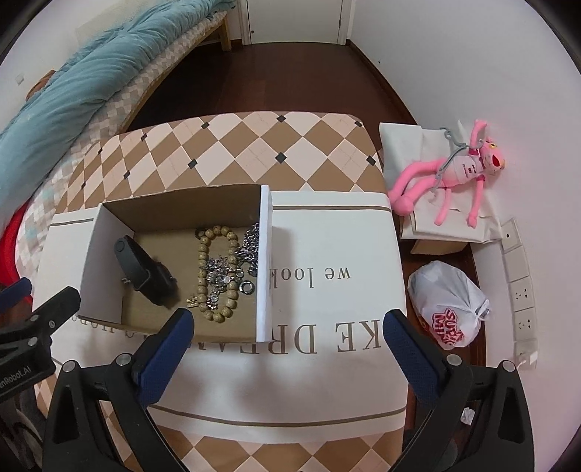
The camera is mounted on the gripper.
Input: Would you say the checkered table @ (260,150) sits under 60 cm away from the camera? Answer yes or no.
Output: Yes.
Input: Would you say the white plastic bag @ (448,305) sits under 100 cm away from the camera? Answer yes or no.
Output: Yes.
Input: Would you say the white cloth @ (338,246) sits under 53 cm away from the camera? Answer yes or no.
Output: Yes.
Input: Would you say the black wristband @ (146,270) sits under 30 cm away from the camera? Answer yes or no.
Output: Yes.
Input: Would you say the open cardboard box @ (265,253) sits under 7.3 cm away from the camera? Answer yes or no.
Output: No.
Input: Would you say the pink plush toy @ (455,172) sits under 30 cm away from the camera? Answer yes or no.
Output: No.
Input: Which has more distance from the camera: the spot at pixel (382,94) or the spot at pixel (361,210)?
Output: spot at pixel (382,94)
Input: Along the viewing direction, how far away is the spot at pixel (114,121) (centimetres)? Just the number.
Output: 39.7
